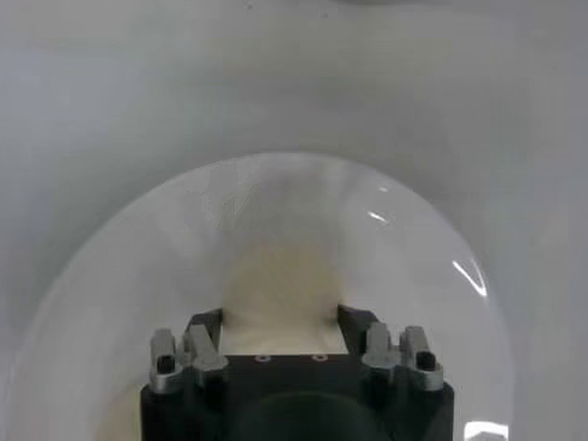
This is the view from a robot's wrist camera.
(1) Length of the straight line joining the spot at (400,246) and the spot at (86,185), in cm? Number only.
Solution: 20.2
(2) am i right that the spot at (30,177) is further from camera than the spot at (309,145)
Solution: no
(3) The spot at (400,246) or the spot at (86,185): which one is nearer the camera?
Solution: spot at (86,185)
